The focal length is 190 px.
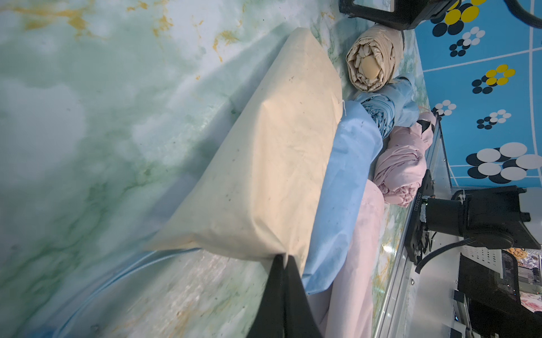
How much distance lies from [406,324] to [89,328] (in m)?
0.44

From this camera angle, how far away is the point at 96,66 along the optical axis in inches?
3.43

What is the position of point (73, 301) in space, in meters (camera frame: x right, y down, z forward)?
(-0.087, 0.056, 0.080)

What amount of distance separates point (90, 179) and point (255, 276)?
0.370 feet

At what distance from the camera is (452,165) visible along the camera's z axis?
633mm

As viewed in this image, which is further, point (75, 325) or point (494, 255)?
point (494, 255)

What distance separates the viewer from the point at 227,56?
13.0 centimetres

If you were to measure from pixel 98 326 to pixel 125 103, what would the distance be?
0.315ft

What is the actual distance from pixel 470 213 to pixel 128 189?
48.3 centimetres

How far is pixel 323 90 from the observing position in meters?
0.16

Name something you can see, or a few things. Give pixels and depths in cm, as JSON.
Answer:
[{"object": "smooth beige sleeve", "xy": [264, 163], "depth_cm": 10.0}, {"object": "beige umbrella", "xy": [369, 62], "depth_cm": 21.0}]

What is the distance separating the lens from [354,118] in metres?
0.18

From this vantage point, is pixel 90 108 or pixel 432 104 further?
pixel 432 104

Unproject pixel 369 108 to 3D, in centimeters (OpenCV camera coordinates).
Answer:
(9.6, -5.1, 20.5)

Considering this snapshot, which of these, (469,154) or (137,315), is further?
(469,154)

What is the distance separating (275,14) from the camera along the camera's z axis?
16.0 cm

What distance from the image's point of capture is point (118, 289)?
3.50 inches

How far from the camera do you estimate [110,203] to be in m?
0.09
